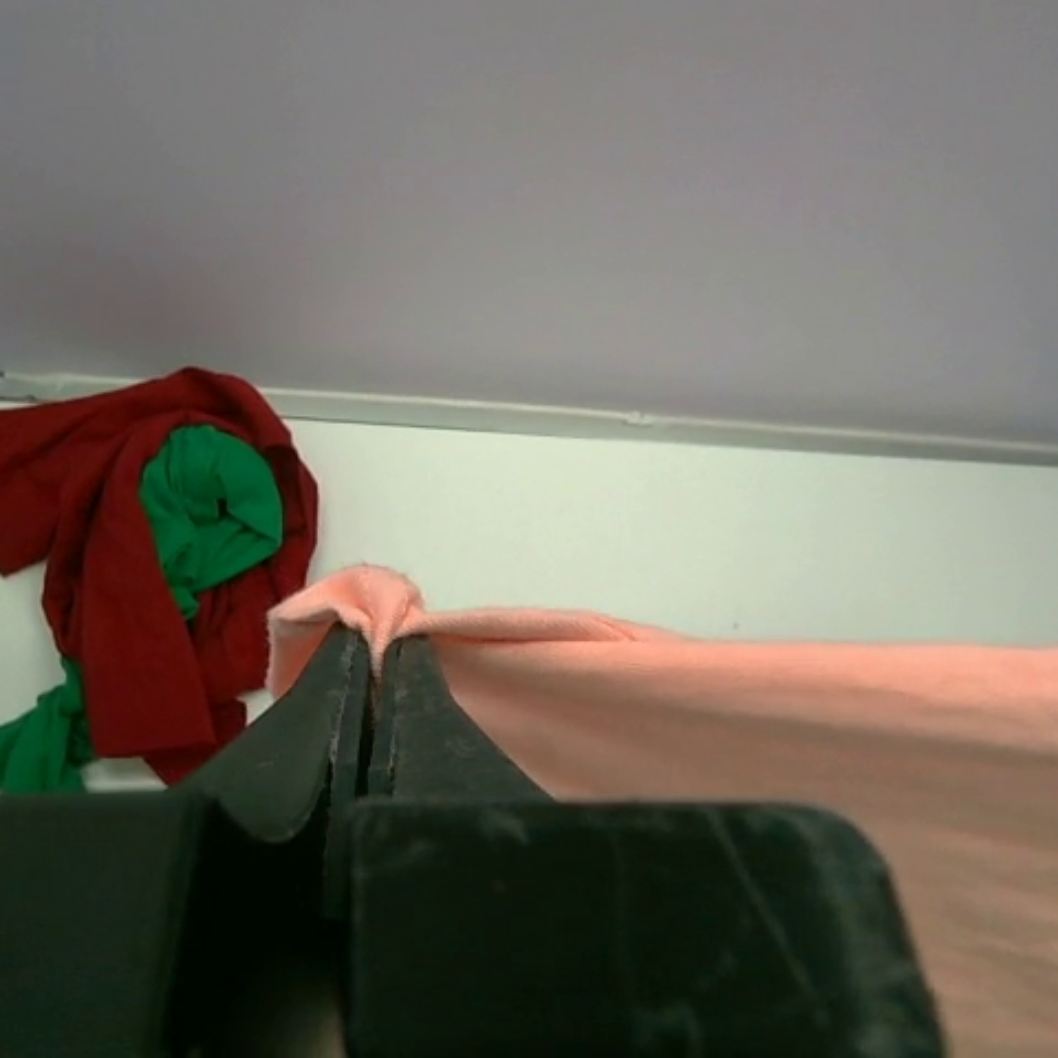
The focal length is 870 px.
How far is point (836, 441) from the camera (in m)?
0.855
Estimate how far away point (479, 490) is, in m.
0.764
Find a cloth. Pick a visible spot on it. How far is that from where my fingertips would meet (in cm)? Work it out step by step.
Where the fingertips would meet: at (386, 635), depth ≈ 14.9 cm
Cloth: at (25, 497), depth ≈ 69.1 cm
Ahead = object depth - fingertip depth = 69.1 - 14.9 = 54.2 cm
Right of the fingertips ≈ -31.2 cm
Down from the fingertips ≈ -5.2 cm
Straight-line distance = sqrt(ahead^2 + right^2 + down^2) = sqrt(54.2^2 + (-31.2)^2 + (-5.2)^2) = 62.8 cm
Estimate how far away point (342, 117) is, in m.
0.583
